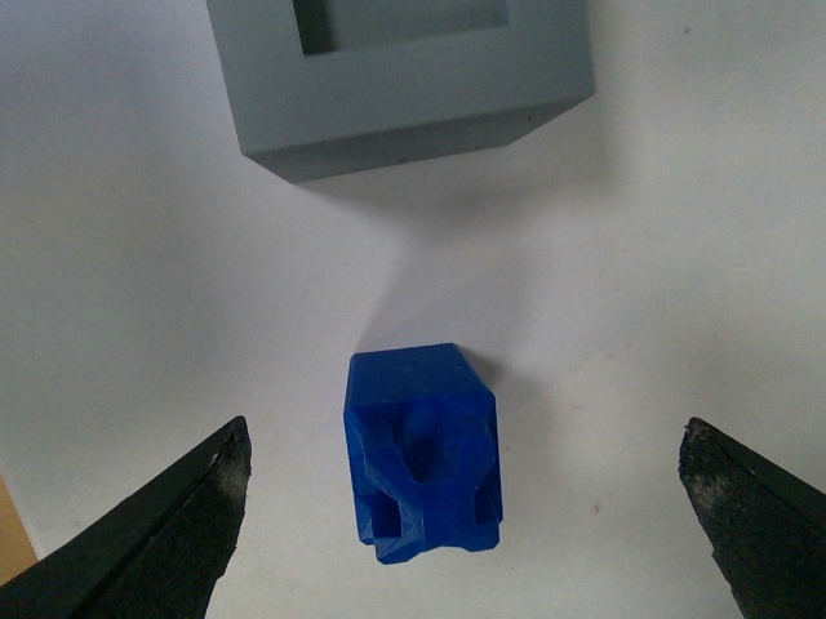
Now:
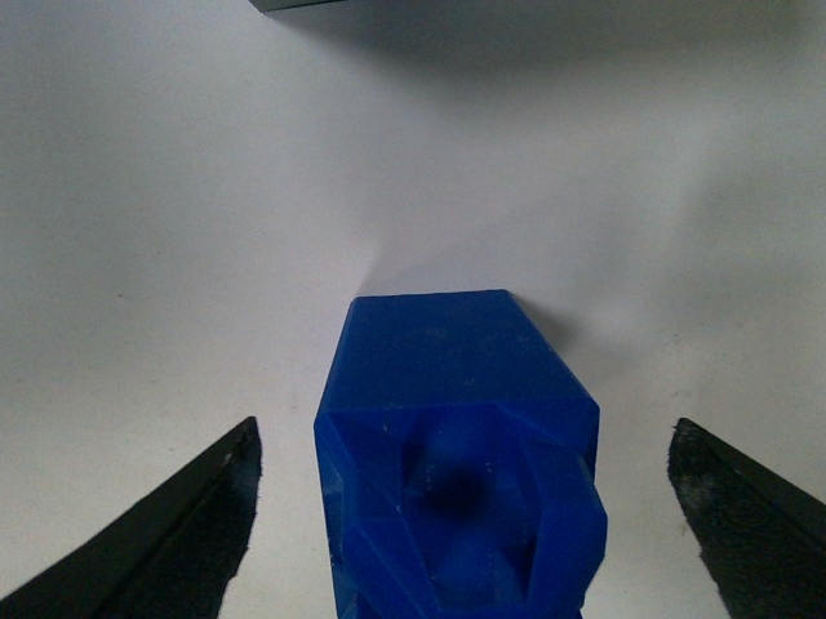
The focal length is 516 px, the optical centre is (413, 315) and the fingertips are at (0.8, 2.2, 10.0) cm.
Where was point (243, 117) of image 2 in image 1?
[280, 247]
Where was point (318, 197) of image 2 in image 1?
[327, 293]
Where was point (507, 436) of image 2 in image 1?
[446, 416]
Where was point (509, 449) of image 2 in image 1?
[447, 423]
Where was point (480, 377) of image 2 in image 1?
[432, 385]
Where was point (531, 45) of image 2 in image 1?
[454, 192]
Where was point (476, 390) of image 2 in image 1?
[429, 391]
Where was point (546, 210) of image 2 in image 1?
[473, 291]
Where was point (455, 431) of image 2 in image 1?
[419, 415]
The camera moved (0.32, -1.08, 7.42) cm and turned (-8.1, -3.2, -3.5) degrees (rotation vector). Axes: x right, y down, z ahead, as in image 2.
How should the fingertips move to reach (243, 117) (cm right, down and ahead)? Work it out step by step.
Same point in image 1: (280, 247)
Lens distortion: small
Without the rotation = (280, 247) rotated by (8.1, 3.2, 3.5) degrees = (314, 165)
Disparity in x = 314 - 243 = 71 px
Pixels from centre = 314 - 413 = -99 px
Depth = (focal length · move right - pixels from centre · move ahead) / disparity = (516 · 0.32 - (-99) · 7.42) / 71 = (165.12 - (-734.58)) / 71 = 899.7 / 71 = 12.7 cm
Right of the camera = (x - centre x) · depth / focal length = (243 - 413) · 12.7 / 516 = -4.2 cm
Down from the camera = (y - centre y) · depth / focal length = (117 - 315) · 12.7 / 516 = -4.9 cm
From the fingertips = (right, down, depth) - fingertips = (-4.2, -4.9, 12.7) - (0.8, 2.2, 10.0) = (-5.0, -7.1, 2.7) cm
Between the fingers? no
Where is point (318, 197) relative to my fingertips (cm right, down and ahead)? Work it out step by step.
Same point in image 1: (327, 293)
Lens distortion: small
Without the rotation = (327, 293) rotated by (8.1, 3.2, 3.5) degrees = (359, 215)
Disparity in x = 359 - 318 = 41 px
Pixels from centre = 359 - 413 = -54 px
Depth = (focal length · move right - pixels from centre · move ahead) / disparity = (516 · 0.32 - (-54) · 7.42) / 41 = (165.12 - (-400.68)) / 41 = 565.8 / 41 = 13.8 cm
Right of the camera = (x - centre x) · depth / focal length = (318 - 413) · 13.8 / 516 = -2.5 cm
Down from the camera = (y - centre y) · depth / focal length = (197 - 315) · 13.8 / 516 = -3.2 cm
From the fingertips = (right, down, depth) - fingertips = (-2.5, -3.2, 13.8) - (0.8, 2.2, 10.0) = (-3.3, -5.4, 3.8) cm
Between the fingers? no
